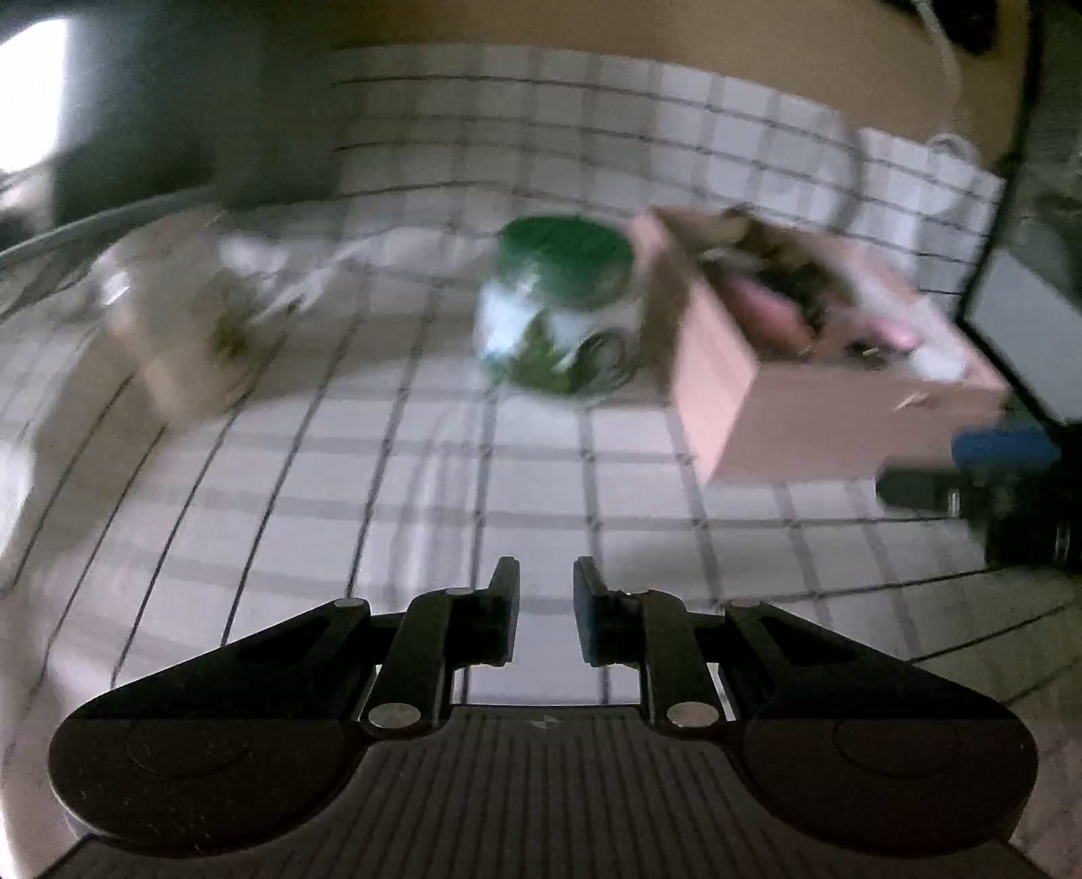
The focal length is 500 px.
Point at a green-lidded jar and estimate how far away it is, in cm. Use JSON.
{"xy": [561, 303], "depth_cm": 19.9}
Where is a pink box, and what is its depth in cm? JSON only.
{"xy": [757, 419], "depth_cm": 19.4}
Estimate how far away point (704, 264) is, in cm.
28.4
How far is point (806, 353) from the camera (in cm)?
23.2
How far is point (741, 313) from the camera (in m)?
0.256
